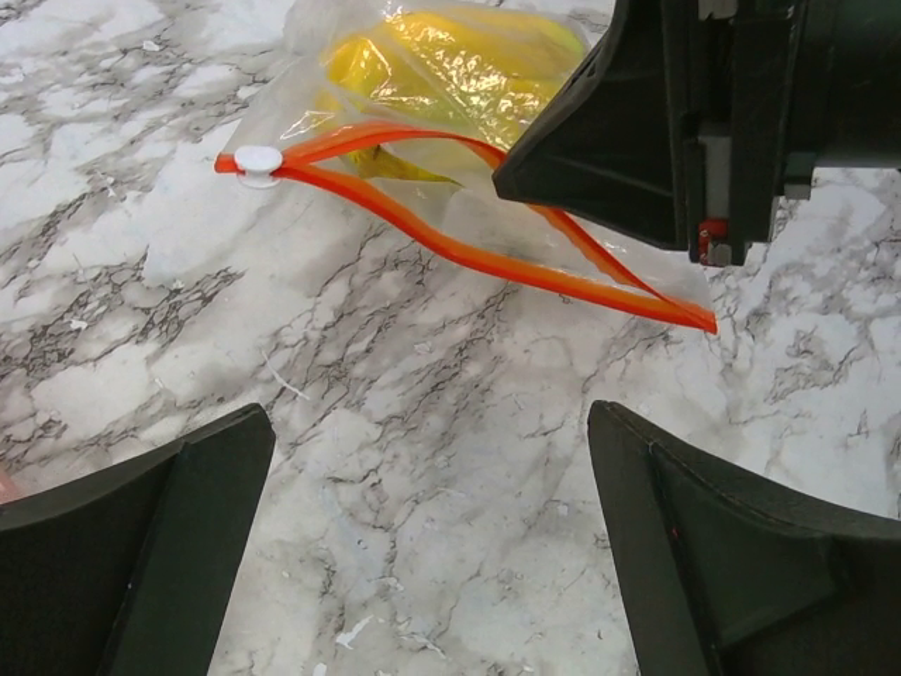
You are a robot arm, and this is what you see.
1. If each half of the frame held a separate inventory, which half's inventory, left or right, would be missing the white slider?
right
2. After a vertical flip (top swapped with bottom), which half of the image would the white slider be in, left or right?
left
